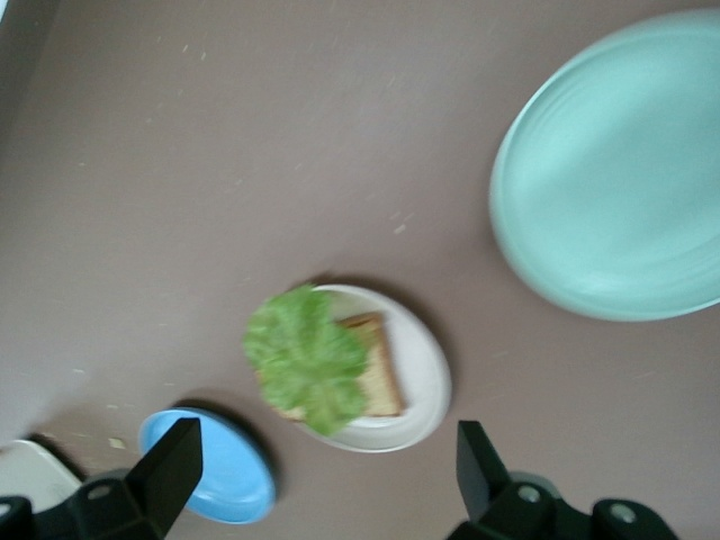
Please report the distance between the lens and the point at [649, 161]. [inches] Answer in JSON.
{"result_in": 11.8}
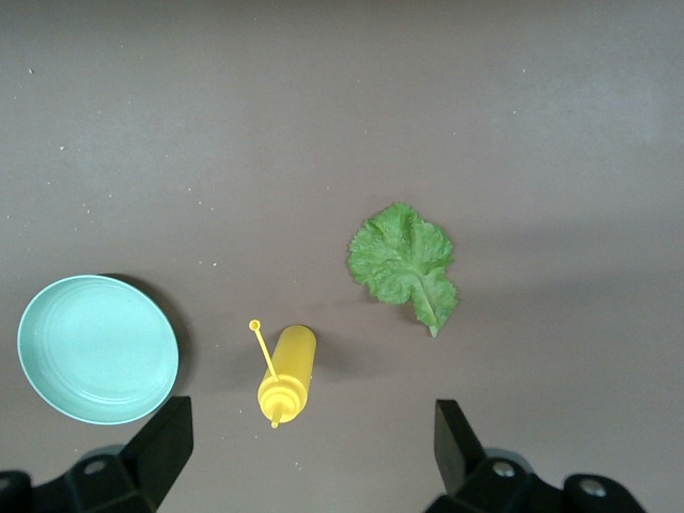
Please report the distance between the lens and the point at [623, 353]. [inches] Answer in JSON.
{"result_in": 21.0}
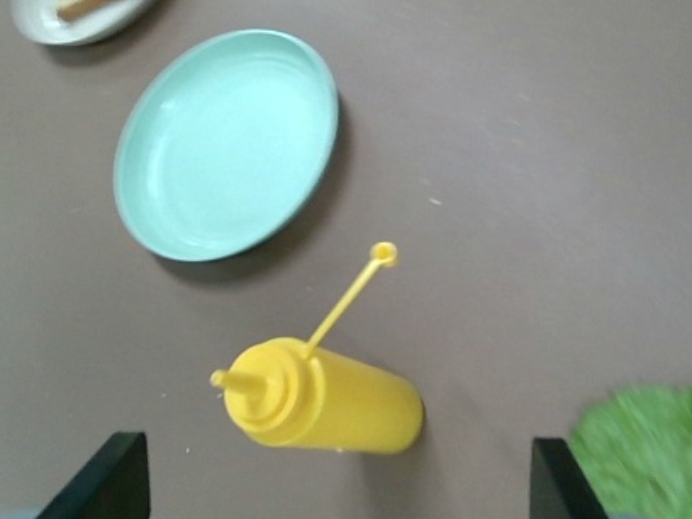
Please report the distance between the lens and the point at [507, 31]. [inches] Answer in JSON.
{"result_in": 18.1}
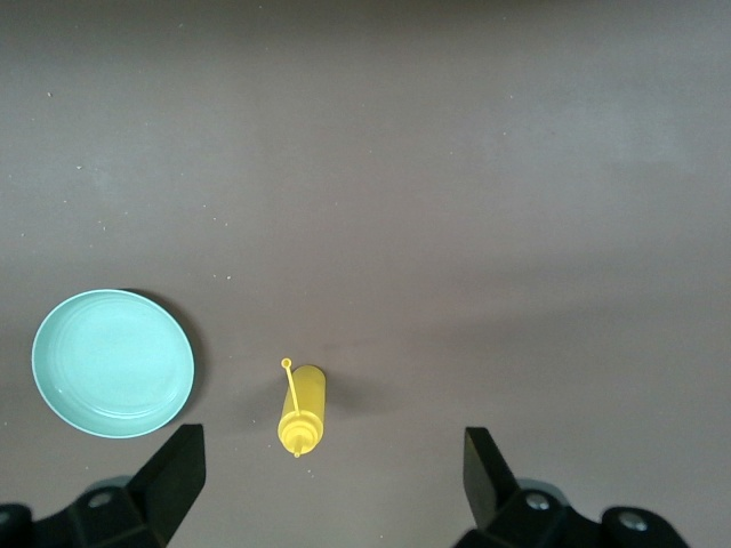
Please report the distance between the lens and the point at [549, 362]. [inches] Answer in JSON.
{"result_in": 24.3}
